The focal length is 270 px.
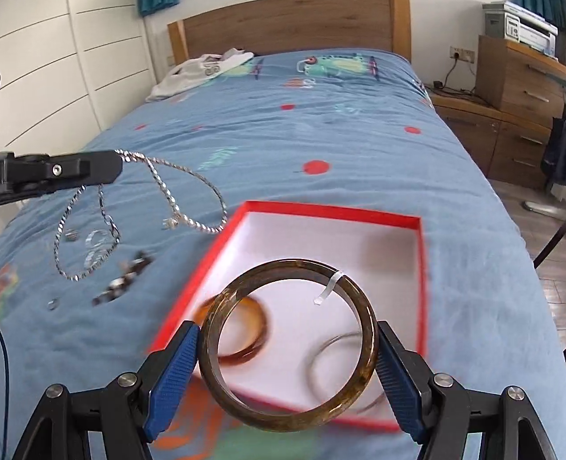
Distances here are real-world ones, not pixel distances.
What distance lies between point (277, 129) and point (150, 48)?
1.898 m

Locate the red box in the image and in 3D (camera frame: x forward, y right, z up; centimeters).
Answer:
(421,261), at (22.3, 12.4, -2.6)

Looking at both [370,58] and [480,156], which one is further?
[480,156]

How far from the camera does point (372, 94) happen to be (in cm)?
82.2

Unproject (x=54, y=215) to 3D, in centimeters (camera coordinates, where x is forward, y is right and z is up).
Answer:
(45.9, -51.6, 4.5)

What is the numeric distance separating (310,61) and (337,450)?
4.560 feet

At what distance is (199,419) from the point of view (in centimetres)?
17.2

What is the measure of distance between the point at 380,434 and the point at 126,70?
2.192 metres

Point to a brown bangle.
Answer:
(363,376)

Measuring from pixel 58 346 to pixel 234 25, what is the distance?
1.883m

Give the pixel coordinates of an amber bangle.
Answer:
(261, 318)

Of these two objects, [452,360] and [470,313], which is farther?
[470,313]

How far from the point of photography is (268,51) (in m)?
1.471

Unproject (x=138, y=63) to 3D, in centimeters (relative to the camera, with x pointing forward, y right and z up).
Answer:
(156.9, -107.5, 127.7)

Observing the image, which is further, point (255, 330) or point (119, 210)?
point (119, 210)

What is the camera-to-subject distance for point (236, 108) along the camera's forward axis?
2.602ft

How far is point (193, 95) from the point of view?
43.45 inches

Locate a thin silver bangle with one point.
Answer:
[322,348]

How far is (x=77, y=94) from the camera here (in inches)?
44.25

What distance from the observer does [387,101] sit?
76.3cm

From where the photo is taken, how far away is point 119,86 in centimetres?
145.0
